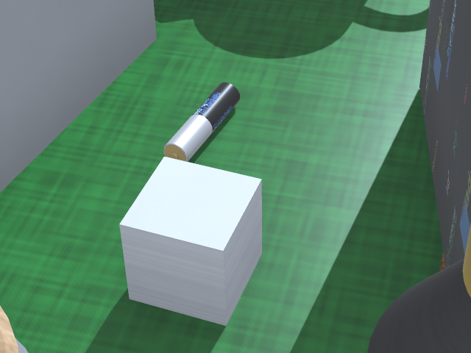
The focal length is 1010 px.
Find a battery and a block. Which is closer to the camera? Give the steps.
Battery: at (202, 123), depth: about 39.1 cm
Block: at (193, 239), depth: about 30.8 cm
Comparison: 30.8 < 39.1
Answer: block
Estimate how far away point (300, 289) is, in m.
0.338
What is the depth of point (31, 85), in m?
0.375
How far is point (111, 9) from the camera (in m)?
0.411
